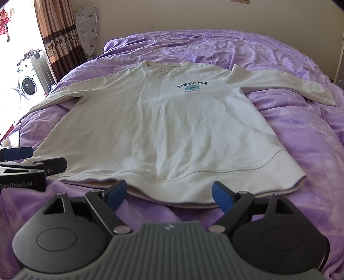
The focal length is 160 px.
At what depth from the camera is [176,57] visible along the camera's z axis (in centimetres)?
66.7

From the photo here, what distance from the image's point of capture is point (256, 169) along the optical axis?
0.19 m

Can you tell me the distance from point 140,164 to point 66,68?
1824 millimetres

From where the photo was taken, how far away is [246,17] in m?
1.39

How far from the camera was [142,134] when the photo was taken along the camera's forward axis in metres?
0.34

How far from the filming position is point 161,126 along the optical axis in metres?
0.36

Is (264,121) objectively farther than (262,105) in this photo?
No

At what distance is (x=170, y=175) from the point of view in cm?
23.2

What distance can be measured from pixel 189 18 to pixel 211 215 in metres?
2.17

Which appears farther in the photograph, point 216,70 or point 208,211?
point 216,70

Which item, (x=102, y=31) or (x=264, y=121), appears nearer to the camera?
(x=264, y=121)

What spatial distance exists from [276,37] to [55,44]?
8.947 feet

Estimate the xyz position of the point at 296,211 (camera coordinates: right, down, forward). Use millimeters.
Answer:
(65, 34, 59)

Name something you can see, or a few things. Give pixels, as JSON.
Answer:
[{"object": "washing machine", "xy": [26, 84]}]

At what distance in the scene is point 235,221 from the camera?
6.1cm

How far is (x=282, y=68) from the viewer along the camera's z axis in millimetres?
518

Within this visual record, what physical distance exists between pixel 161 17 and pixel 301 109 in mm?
2048

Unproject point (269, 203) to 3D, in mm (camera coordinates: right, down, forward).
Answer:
(54, 32, 72)
